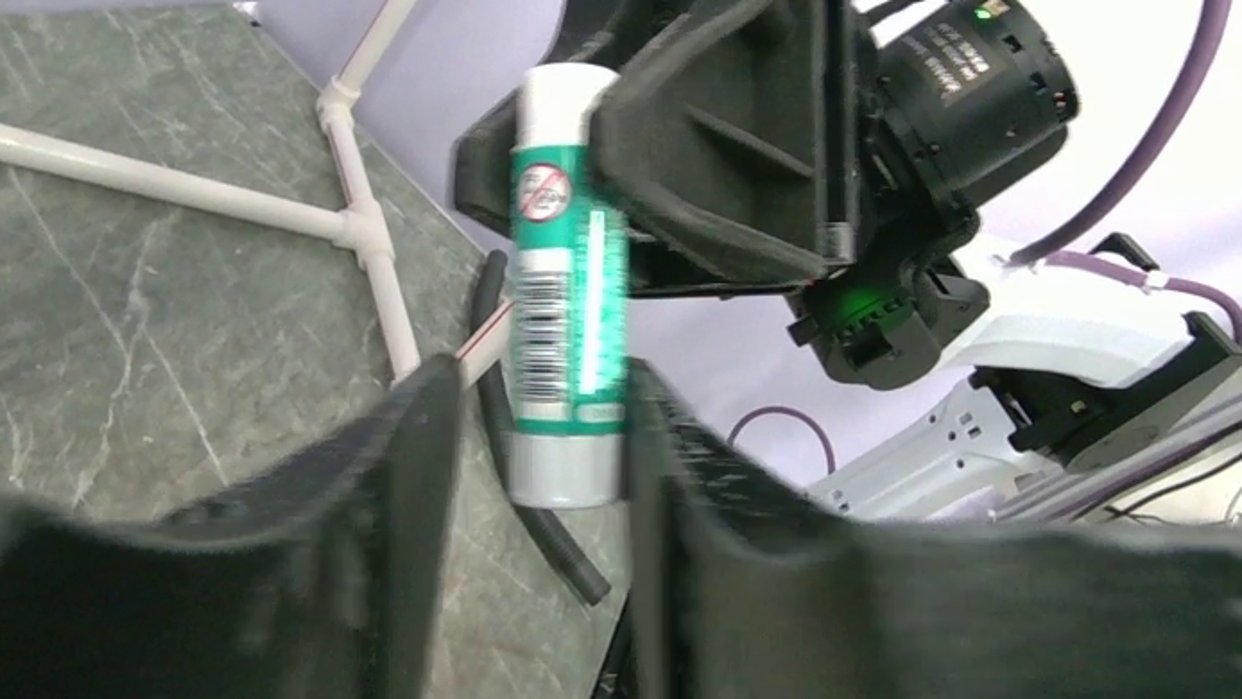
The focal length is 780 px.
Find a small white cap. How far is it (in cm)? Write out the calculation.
Location: (565, 468)
Edges: (565, 508), (566, 436)
Size in pixels = sqrt((566 - 565)^2 + (508 - 436)^2) = 72 px
Real size ≈ 1.1 cm
Depth = focal length * real size / size in pixels = 780 * 1.1 / 72 = 11.9 cm
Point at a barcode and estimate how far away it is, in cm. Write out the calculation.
Location: (538, 285)
Edges: (541, 273), (541, 402)
Size in pixels = 402 - 273 = 129 px
Real size ≈ 2.1 cm
Depth = focal length * real size / size in pixels = 780 * 2.1 / 129 = 12.7 cm
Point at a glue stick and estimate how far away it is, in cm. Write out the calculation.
Location: (565, 226)
Edges: (566, 508), (572, 63)
Size in pixels = sqrt((572 - 566)^2 + (508 - 63)^2) = 445 px
Real size ≈ 7.3 cm
Depth = focal length * real size / size in pixels = 780 * 7.3 / 445 = 12.8 cm
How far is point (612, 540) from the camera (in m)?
0.698
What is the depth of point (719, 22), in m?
0.152
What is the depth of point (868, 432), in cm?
85.6
